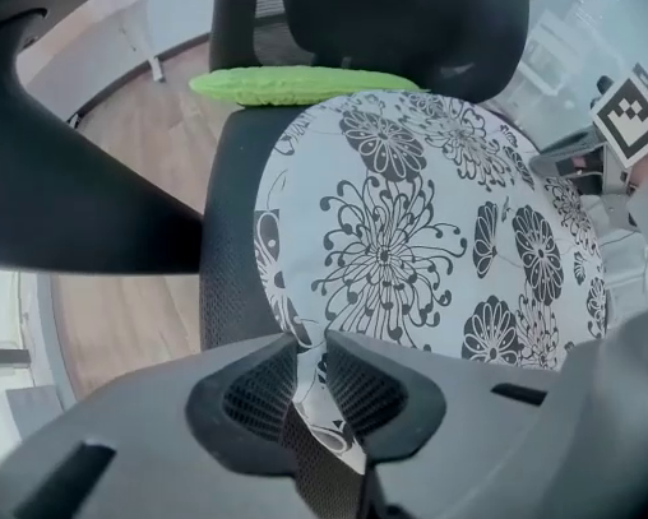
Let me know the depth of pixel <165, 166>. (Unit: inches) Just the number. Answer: 24.1
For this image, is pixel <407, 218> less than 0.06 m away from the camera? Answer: nope
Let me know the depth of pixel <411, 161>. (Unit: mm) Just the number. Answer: 141
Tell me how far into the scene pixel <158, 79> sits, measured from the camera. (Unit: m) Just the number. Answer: 0.723
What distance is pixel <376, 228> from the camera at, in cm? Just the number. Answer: 13.3
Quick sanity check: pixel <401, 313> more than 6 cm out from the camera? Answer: yep
